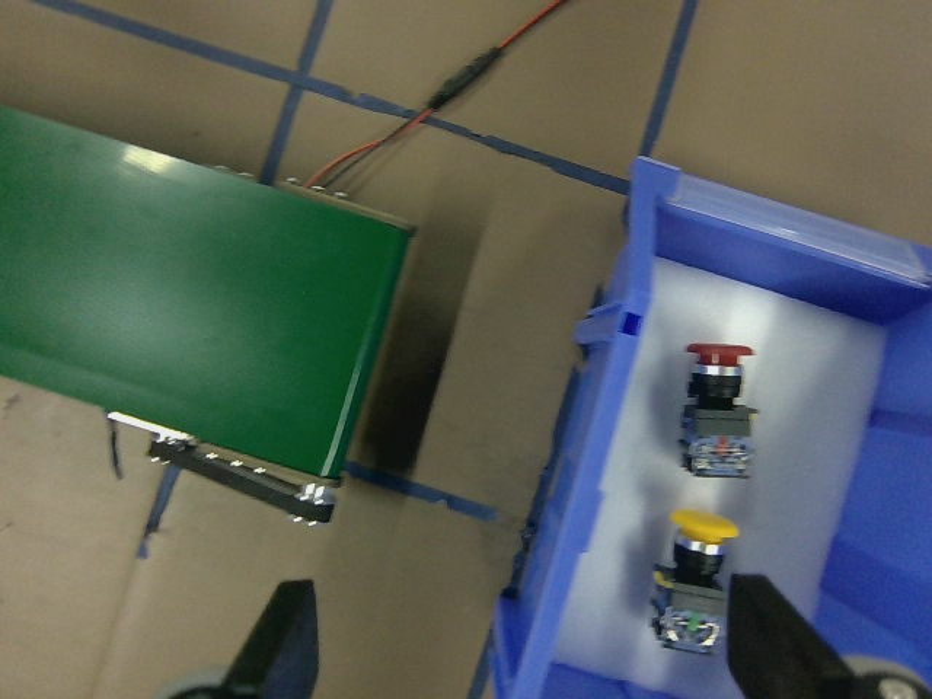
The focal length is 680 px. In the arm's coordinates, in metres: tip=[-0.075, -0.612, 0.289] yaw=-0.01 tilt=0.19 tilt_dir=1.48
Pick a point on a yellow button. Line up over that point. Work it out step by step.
Yellow button: at (707, 527)
Spot straight below the gripper: (483, 471)
Offset right in the picture ≈ 0.126 m
Offset up in the picture ≈ -0.029 m
Picture right, in the arm's axes = (cos(yaw), sin(yaw)) = (cos(-0.01), sin(-0.01)) = (1.000, -0.010)
Picture up, in the arm's axes = (-sin(yaw), cos(yaw)) = (0.010, 1.000)
Move = offset right × picture right + offset up × picture up = 0.126 × (1.000, -0.010) + (-0.029) × (0.010, 1.000) = (0.126, -0.030) m
Target = tip + move = (-0.075, -0.612) + (0.126, -0.030) = (0.051, -0.642) m
Distance to move = √(0.126² + (-0.030)²) = 0.130 m
Lined up before the move (within 0.02 m)? 0.130 ≥ 0.02, so no
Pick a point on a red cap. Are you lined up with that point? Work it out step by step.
Red cap: at (717, 356)
Spot straight below the gripper: (483, 471)
Offset right in the picture ≈ 0.135 m
Offset up in the picture ≈ 0.070 m
Picture right, in the arm's axes = (cos(yaw), sin(yaw)) = (cos(-0.01), sin(-0.01)) = (1.000, -0.010)
Picture up, in the arm's axes = (-sin(yaw), cos(yaw)) = (0.010, 1.000)
Move = offset right × picture right + offset up × picture up = 0.135 × (1.000, -0.010) + 0.070 × (0.010, 1.000) = (0.136, 0.069) m
Target = tip + move = (-0.075, -0.612) + (0.136, 0.069) = (0.061, -0.543) m
Distance to move = √(0.136² + 0.069²) = 0.153 m
Lined up (within 0.02 m)? 0.153 ≥ 0.02, so no
